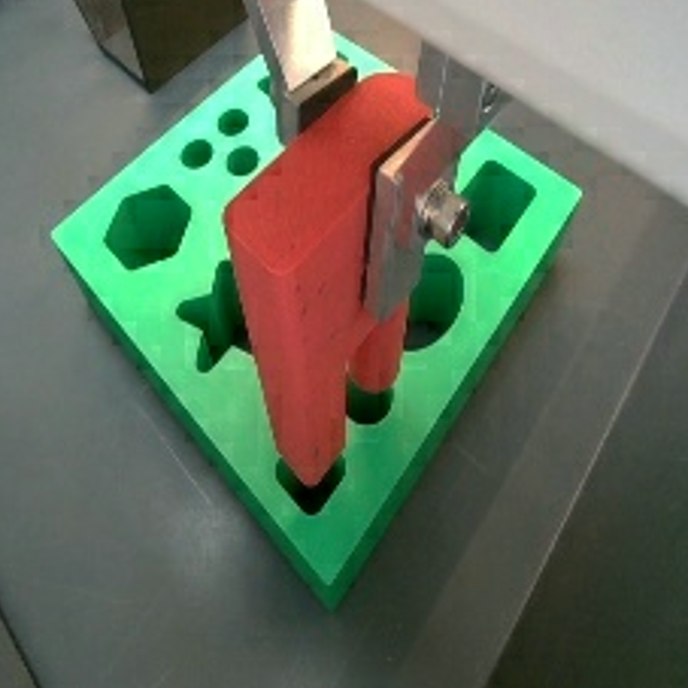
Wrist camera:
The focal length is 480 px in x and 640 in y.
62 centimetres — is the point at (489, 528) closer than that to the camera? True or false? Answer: True
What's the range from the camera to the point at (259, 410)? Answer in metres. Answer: Depth: 0.23 metres.
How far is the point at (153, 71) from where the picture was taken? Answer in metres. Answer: Its depth is about 0.40 metres.
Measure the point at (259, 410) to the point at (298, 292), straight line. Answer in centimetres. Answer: About 12 centimetres.
